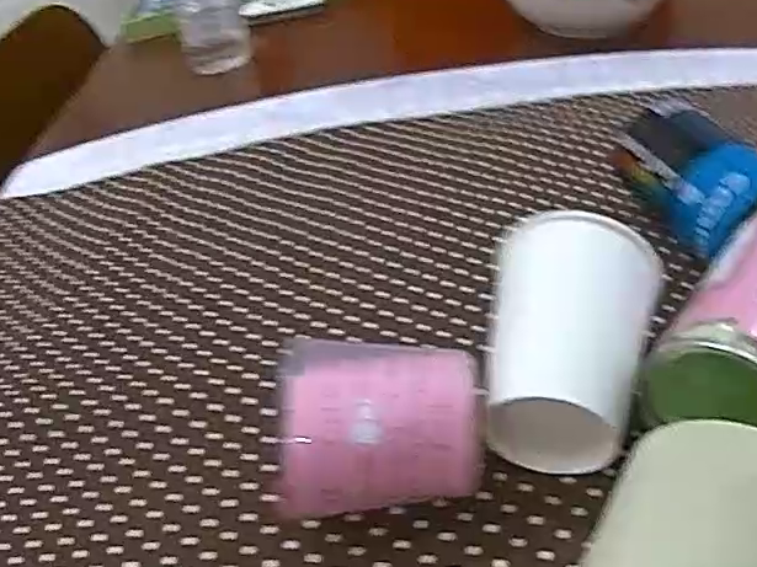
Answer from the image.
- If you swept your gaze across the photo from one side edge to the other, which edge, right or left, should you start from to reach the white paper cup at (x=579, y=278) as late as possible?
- left
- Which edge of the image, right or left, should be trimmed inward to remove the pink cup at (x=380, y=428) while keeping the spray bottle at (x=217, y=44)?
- right
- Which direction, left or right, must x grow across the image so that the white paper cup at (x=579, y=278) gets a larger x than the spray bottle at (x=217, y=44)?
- right
